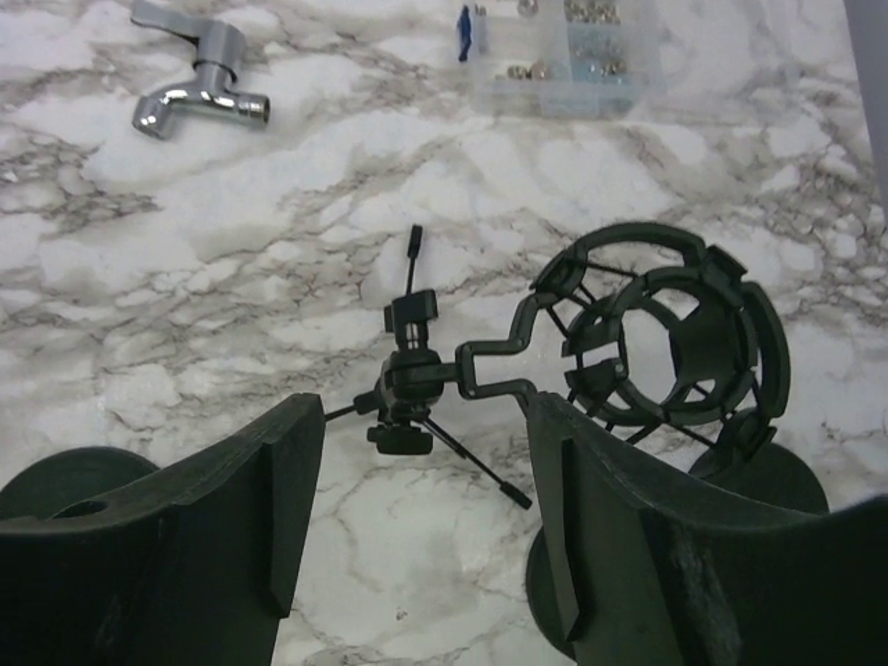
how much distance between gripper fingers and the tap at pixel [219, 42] About 321 mm.
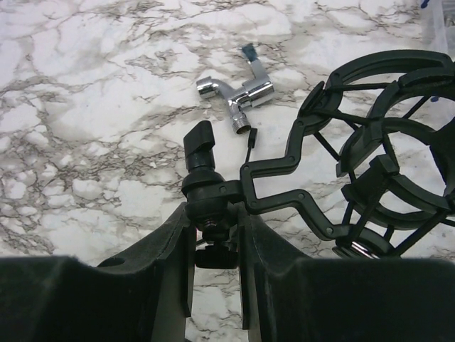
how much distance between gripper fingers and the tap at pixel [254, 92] About 192 mm.
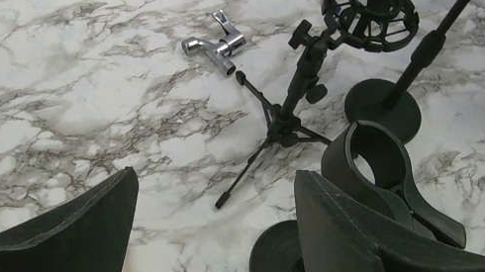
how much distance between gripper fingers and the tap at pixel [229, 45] About 429 mm.
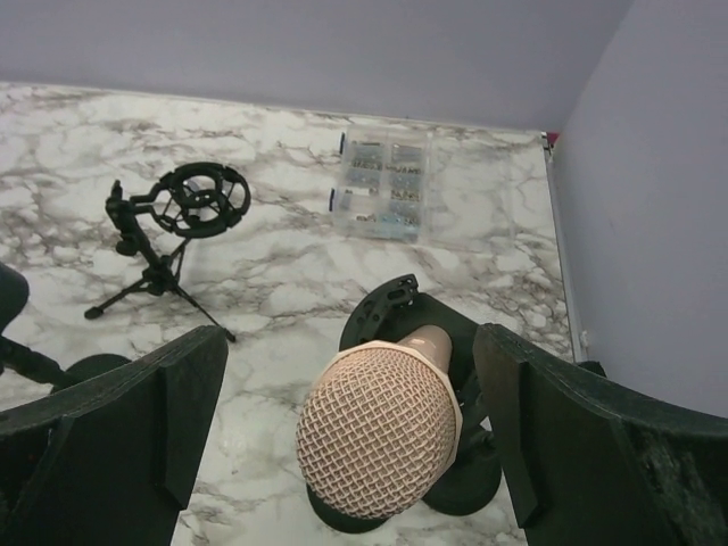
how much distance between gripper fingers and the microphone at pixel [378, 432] About 40 mm.
